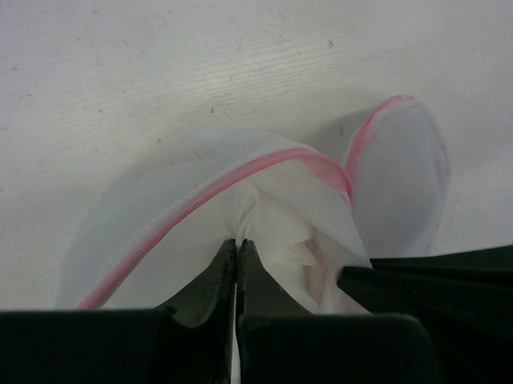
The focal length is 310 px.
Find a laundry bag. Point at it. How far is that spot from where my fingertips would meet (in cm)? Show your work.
Where the fingertips would meet: at (244, 246), depth ≈ 14.8 cm
Laundry bag: at (317, 215), depth ≈ 15.2 cm
Forward = object depth - fingertip depth = 15.2 - 14.8 = 0.4 cm
Right of the fingertips ≈ 3.5 cm
Down from the fingertips ≈ -1.4 cm
Distance = √(forward² + right² + down²) = √(0.4² + 3.5² + (-1.4)²) = 3.8 cm
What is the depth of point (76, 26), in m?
0.20
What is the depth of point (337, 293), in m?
0.16
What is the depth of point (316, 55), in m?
0.23
